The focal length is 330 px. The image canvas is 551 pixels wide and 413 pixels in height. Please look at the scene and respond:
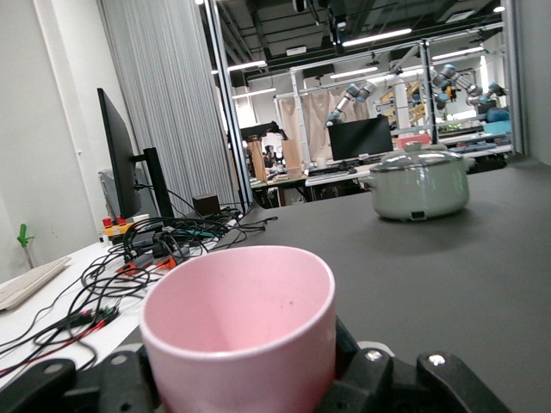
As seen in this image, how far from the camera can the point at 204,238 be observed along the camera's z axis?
1063 millimetres

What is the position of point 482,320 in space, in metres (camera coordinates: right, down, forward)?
(0.230, 0.125, 0.372)

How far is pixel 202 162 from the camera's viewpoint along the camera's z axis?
8.765 feet

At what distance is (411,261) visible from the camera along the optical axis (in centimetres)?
57.8

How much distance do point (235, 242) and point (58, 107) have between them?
1.898 m

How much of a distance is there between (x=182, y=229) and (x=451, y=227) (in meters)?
0.758

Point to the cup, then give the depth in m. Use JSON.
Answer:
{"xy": [242, 335], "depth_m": 0.148}

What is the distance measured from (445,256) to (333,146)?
2.448 m

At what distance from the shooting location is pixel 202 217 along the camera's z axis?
1301mm

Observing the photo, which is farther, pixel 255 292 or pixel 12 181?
pixel 12 181

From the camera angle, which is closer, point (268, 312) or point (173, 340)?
point (173, 340)

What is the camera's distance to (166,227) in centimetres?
104.7

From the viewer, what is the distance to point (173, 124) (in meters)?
2.636

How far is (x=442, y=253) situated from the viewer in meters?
0.592

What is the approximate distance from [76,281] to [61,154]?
65.31 inches

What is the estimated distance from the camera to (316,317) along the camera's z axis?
9.6 cm

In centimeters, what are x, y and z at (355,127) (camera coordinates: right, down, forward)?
(67.4, -72.3, 292.7)

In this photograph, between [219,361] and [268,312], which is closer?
[219,361]
